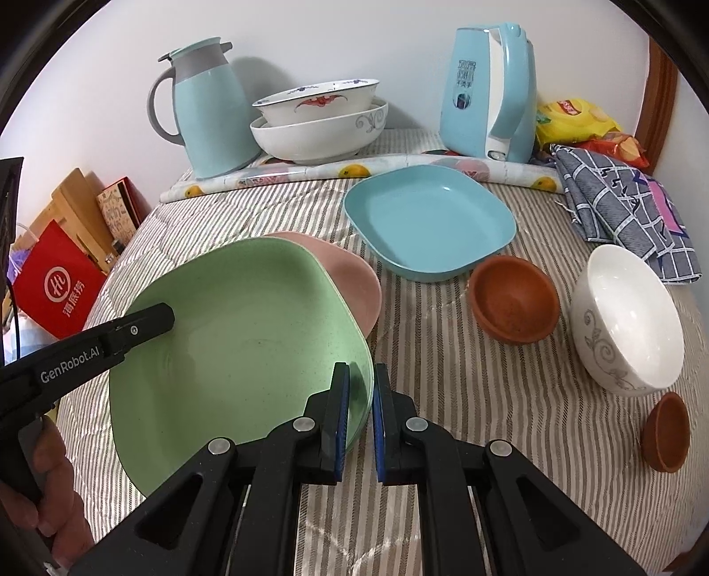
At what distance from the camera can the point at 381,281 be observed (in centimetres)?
21.8

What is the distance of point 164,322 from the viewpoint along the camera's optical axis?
0.139 metres

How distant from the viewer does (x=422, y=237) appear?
238 mm

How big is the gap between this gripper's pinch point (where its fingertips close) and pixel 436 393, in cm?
6.4

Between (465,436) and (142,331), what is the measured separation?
20.5cm

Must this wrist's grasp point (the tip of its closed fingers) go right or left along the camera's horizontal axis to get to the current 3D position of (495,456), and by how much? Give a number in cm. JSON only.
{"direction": "right", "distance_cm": 3.6}

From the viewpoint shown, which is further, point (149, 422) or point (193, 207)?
point (193, 207)

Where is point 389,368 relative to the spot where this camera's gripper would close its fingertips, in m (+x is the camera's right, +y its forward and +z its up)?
(0.019, 0.048, -0.008)

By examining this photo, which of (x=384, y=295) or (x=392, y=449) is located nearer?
(x=392, y=449)

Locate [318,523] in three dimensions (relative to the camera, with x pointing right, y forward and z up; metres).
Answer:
(-0.025, 0.123, -0.134)

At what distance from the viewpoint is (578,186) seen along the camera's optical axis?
0.220m

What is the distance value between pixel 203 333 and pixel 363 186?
197mm

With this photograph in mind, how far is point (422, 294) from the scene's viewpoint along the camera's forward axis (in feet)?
0.683

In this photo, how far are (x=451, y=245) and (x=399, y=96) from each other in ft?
1.084

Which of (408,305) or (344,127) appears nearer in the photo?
(408,305)

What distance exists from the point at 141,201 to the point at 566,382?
93.2cm

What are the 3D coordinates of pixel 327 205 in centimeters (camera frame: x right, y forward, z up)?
(-3.5, 28.4, 10.5)

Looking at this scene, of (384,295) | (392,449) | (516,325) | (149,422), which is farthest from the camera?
(384,295)

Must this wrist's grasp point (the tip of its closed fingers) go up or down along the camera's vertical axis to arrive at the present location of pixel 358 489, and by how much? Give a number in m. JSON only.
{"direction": "down", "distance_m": 0.075}

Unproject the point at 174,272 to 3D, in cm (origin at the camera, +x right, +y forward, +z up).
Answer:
(-12.0, 14.6, 1.9)

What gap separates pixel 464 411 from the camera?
0.156 metres

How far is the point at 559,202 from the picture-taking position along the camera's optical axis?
0.858 feet

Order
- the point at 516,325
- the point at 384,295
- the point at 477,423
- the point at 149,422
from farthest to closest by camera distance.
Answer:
the point at 384,295, the point at 516,325, the point at 477,423, the point at 149,422

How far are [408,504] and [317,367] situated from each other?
10.0 centimetres

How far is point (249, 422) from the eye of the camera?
136 mm

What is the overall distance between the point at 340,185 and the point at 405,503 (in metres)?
0.316

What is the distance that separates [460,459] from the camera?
0.060 meters
